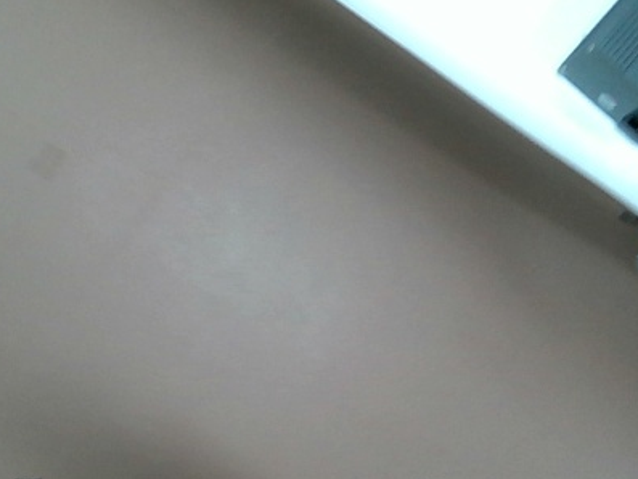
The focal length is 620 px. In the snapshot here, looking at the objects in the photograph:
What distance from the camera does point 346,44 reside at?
1.901 feet

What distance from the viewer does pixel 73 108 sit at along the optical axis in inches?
21.16

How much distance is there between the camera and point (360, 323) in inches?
21.42

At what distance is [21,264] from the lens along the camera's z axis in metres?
0.513

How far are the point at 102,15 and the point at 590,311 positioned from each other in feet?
1.682

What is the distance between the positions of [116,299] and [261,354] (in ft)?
0.434

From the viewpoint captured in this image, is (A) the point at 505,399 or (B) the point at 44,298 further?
(A) the point at 505,399

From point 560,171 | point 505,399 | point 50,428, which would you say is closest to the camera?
point 50,428

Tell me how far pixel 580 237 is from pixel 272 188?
0.282 m

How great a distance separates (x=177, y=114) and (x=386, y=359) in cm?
28.2

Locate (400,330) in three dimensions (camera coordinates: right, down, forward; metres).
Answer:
(0.070, 0.079, 0.548)

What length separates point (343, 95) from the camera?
0.572 meters

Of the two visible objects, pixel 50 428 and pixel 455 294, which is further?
pixel 455 294

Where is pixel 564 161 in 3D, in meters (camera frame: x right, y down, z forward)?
(0.224, -0.071, 0.591)

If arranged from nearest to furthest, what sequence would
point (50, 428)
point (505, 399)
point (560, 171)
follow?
1. point (50, 428)
2. point (505, 399)
3. point (560, 171)

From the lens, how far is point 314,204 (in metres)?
0.554

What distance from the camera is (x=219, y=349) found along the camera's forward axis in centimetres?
52.5

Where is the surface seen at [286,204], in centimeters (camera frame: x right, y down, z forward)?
(-2.9, -3.0, 55.1)

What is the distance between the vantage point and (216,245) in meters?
0.537

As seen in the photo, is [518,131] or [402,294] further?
[518,131]

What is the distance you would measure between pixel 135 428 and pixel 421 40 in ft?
1.420

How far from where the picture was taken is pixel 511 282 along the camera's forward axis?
0.567 metres

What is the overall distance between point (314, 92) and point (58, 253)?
10.49 inches
